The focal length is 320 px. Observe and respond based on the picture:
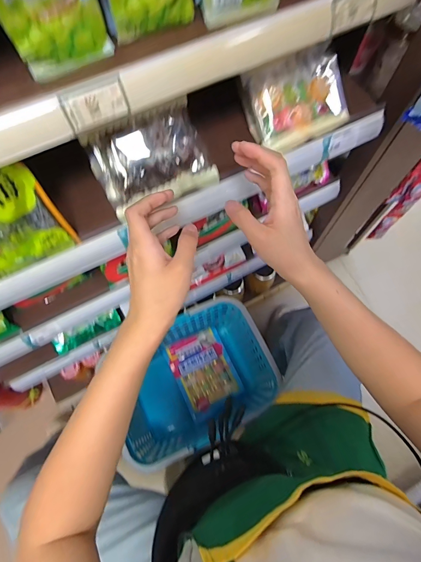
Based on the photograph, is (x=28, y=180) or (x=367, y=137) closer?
(x=28, y=180)

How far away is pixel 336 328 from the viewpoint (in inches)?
15.16

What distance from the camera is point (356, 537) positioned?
0.274 meters

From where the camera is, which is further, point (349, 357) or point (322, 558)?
point (349, 357)

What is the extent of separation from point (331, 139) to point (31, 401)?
3.737ft

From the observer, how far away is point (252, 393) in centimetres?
87.7

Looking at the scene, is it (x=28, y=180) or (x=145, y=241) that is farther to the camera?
(x=28, y=180)

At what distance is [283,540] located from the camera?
0.290 m

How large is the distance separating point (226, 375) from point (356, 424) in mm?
380

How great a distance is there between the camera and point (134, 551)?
54.3 cm

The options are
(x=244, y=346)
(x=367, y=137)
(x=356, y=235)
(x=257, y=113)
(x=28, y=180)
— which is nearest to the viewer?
(x=28, y=180)

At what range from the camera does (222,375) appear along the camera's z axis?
0.920m

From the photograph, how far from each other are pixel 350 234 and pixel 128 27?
3.647 feet

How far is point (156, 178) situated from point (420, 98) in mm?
384

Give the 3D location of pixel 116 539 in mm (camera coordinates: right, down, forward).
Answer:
(-158, 437, 547)

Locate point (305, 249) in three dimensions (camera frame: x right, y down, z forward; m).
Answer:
(0.103, -0.034, 0.349)

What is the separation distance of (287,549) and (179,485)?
26.0 cm

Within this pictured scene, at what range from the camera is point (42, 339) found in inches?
24.46

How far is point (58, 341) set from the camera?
0.800 m

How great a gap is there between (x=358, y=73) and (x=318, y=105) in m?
0.290

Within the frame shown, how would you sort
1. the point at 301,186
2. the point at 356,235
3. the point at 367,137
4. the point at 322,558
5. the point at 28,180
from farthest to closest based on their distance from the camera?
1. the point at 356,235
2. the point at 301,186
3. the point at 367,137
4. the point at 28,180
5. the point at 322,558

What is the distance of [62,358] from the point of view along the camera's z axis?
0.800m

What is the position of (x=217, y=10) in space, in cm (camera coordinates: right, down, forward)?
(0.7, -28.0, 33.5)
